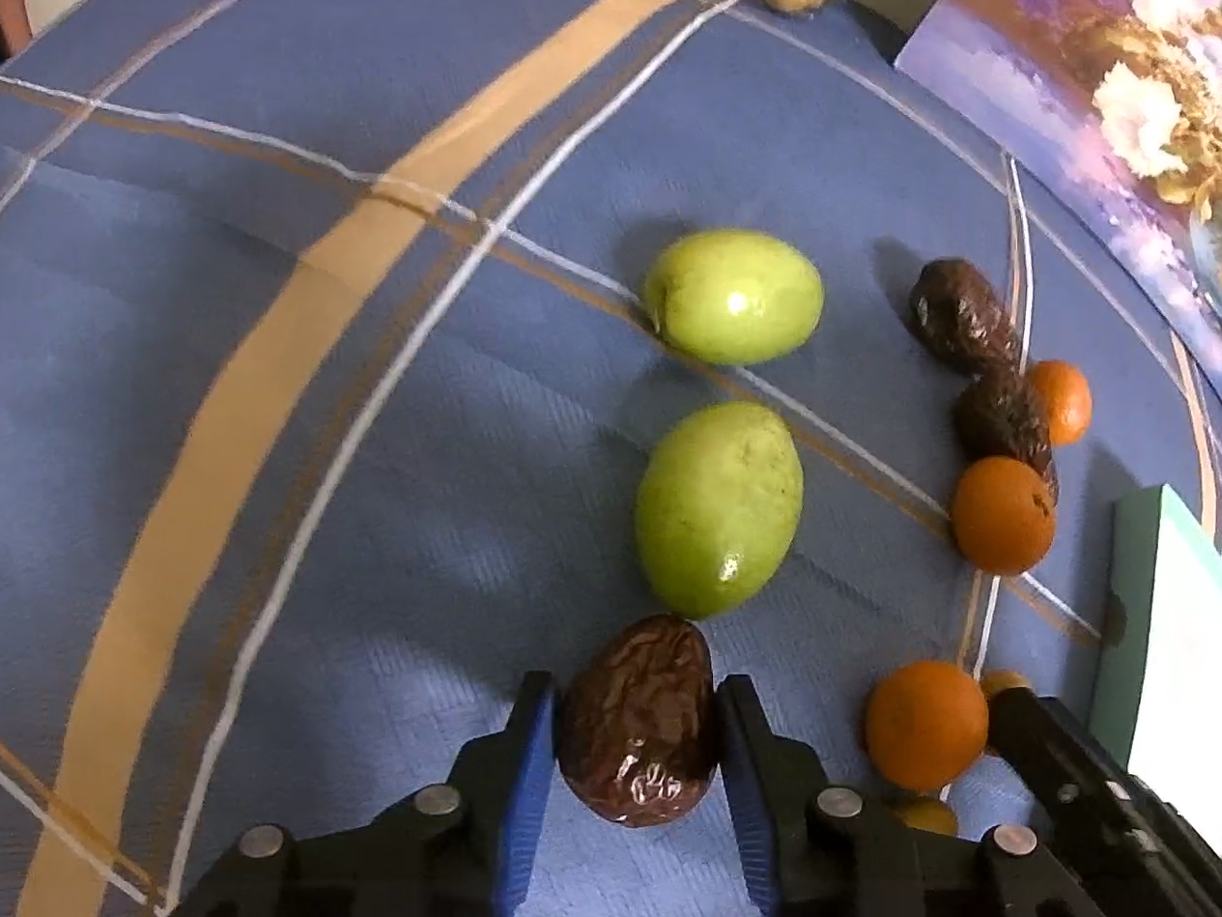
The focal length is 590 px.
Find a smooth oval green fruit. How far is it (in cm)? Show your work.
Position in the image: (719, 500)
Opposite edges: (689, 417), (749, 597)
Span in the image = sqrt((749 - 689)^2 + (597 - 417)^2) = 190 px
True span ≈ 4.1 cm
Depth = focal length * true span / span in the image = 590 * 4.1 / 190 = 12.7 cm
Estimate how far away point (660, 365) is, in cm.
15.8
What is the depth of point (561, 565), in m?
0.140
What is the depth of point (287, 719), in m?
0.115
